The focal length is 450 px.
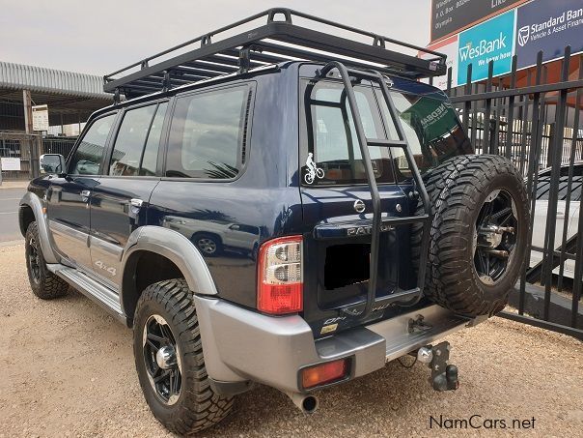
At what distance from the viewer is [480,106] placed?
5.65 m

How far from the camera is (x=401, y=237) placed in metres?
2.22

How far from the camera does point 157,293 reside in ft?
7.90

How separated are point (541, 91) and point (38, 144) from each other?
25780 millimetres

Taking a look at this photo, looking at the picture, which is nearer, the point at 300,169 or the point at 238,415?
the point at 300,169

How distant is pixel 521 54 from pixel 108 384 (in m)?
9.47

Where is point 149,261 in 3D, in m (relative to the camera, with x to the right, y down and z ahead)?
(-0.90, 0.27, 2.82)

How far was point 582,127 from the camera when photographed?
351 inches

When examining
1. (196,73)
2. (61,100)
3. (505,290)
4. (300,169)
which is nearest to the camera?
(300,169)

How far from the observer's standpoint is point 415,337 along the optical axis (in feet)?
7.66

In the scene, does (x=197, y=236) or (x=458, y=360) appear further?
(x=458, y=360)

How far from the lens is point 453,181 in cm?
223

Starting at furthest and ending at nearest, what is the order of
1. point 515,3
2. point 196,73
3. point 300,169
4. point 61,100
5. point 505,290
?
point 61,100
point 515,3
point 196,73
point 505,290
point 300,169

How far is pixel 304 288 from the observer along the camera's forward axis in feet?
6.25

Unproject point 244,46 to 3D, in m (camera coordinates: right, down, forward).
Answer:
(-0.24, -0.88, 2.29)

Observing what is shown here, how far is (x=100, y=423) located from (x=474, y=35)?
10629 mm

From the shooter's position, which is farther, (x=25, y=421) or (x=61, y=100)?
(x=61, y=100)

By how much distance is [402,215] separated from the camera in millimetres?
2242

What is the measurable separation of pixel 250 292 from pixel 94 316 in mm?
2945

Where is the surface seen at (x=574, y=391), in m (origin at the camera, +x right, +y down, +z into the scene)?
(1.86, 1.13, 2.94)

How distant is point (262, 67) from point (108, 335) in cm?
273

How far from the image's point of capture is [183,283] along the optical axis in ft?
7.91

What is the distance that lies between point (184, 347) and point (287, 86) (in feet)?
4.43
